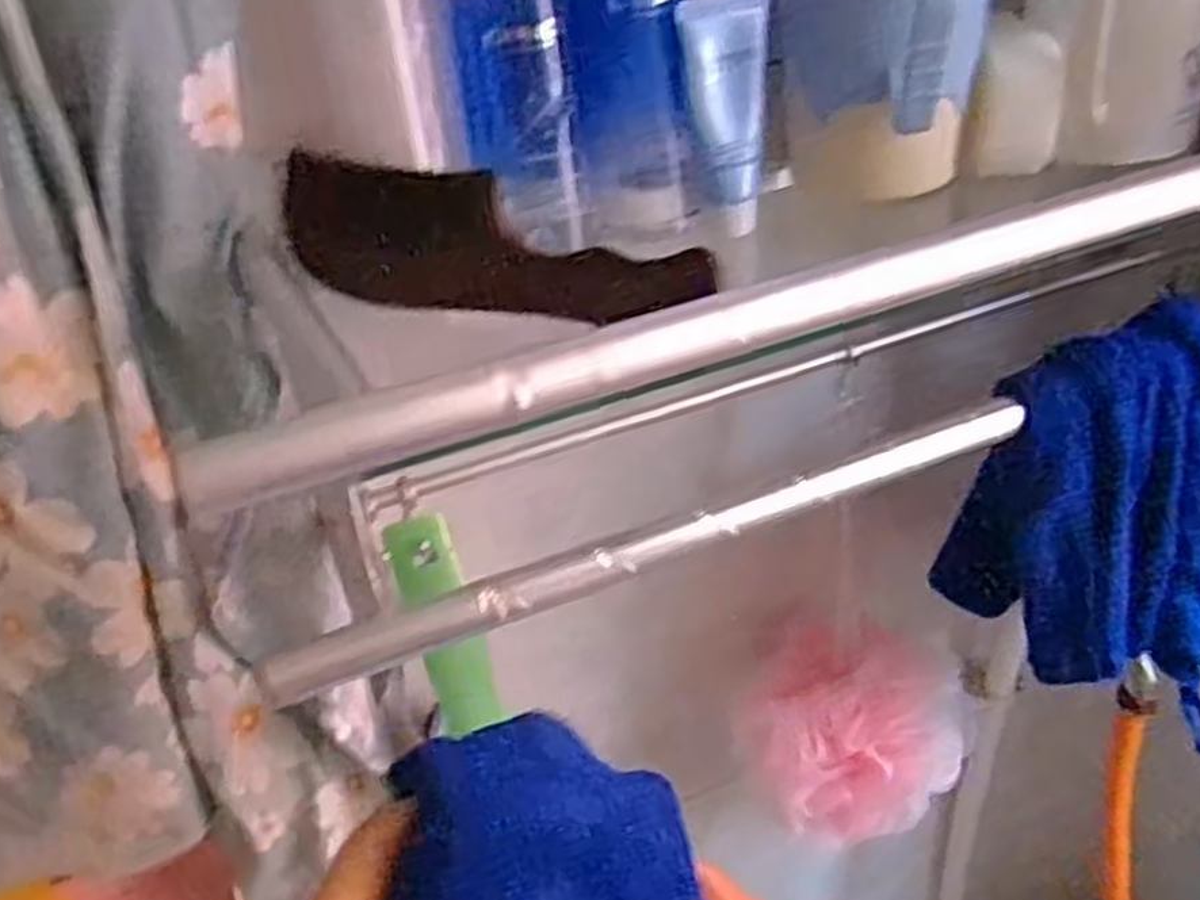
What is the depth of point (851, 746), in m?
0.56
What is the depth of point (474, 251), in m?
0.38
